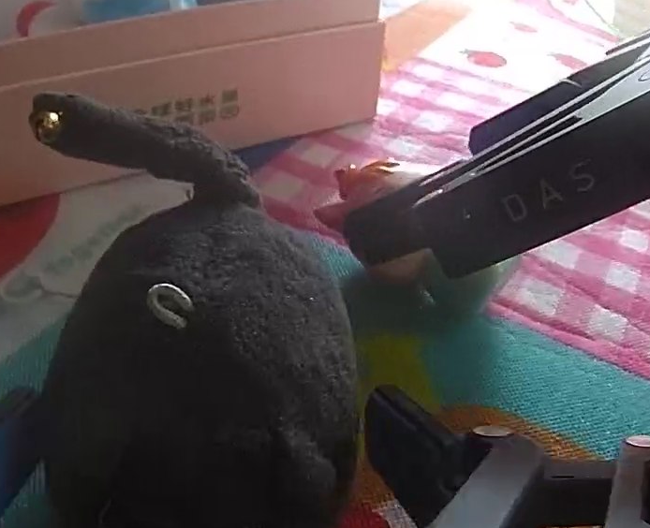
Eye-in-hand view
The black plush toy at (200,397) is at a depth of 0.112 metres.
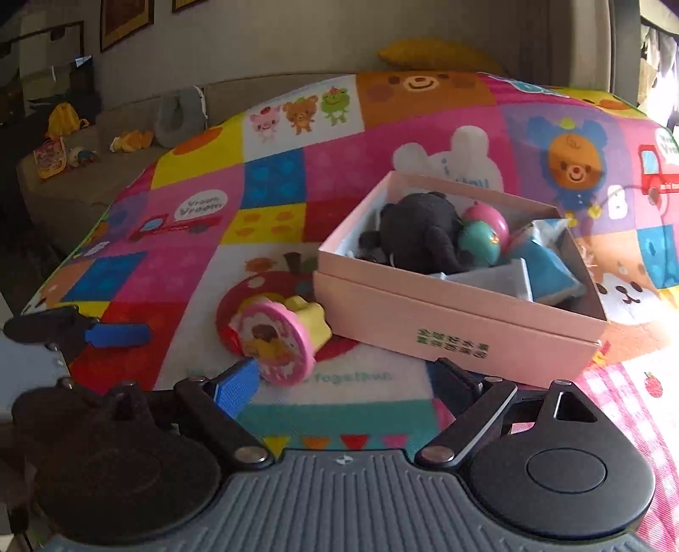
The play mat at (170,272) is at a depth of 0.298 metres.
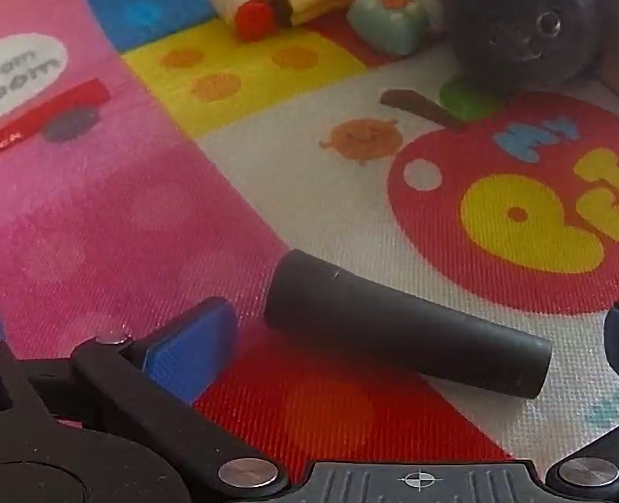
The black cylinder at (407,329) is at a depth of 0.146 metres.
